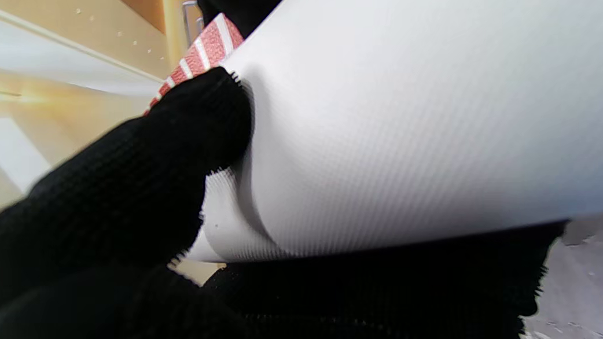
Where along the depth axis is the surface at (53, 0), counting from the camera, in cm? 59.7 cm
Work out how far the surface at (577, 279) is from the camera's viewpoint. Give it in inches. 6.7 in
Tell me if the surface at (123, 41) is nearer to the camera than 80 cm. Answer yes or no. yes
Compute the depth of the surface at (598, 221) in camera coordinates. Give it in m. 0.158 m
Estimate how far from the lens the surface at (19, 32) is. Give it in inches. 21.5 in
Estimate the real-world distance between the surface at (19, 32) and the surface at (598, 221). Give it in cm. 79.7 cm
